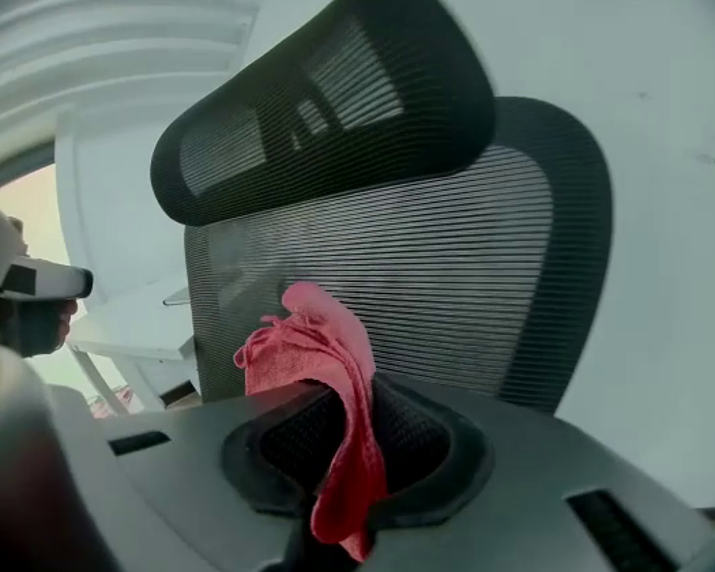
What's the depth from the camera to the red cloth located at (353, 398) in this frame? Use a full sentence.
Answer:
The red cloth located at (353, 398) has a depth from the camera of 0.100 m.
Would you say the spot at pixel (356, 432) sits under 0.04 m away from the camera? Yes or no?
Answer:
no
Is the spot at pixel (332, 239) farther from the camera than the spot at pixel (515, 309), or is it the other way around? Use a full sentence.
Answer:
Of the spot at pixel (332, 239) and the spot at pixel (515, 309), the one sitting further away is the spot at pixel (332, 239).
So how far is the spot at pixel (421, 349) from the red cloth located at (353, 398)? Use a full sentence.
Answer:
The distance separating the spot at pixel (421, 349) and the red cloth located at (353, 398) is roughly 0.071 m.
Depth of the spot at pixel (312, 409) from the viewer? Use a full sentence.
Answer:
The scene depth at the spot at pixel (312, 409) is 0.077 m.
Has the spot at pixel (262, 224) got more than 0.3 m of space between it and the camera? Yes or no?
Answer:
no
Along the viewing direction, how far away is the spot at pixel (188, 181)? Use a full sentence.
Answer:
Looking through the camera, the spot at pixel (188, 181) is about 0.192 m away.
